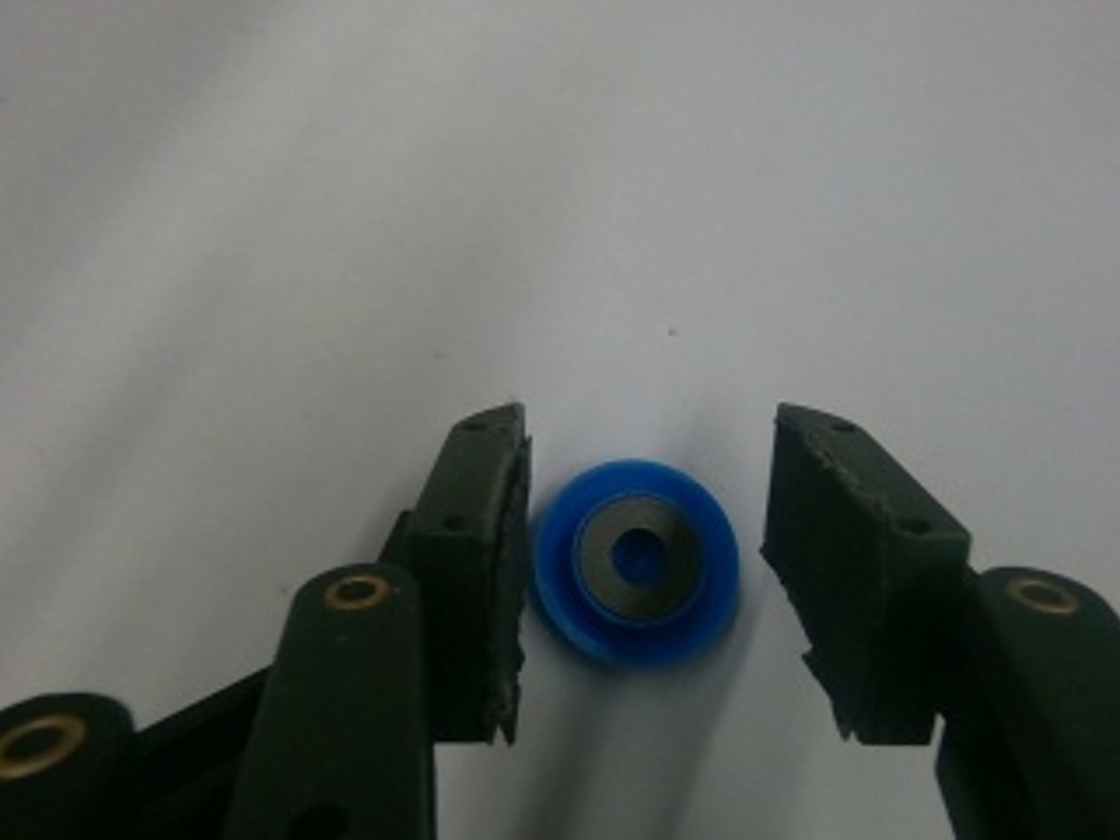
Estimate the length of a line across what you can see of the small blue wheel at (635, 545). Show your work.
Physical size ~ 3.0 cm
Edge pixels: (635, 460), (635, 666)
Apparent size = 666 - 460 = 206 px
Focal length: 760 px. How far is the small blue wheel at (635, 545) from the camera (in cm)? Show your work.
Distance from the camera = focal length * physical size / apparent size = 760 * 3.0 / 206 = 11.1 cm
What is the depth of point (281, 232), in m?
0.133
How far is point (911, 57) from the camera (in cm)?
16.2
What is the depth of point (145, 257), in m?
0.129
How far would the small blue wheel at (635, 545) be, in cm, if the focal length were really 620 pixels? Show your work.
Distance from the camera = focal length * physical size / apparent size = 620 * 3.0 / 206 = 9.0 cm
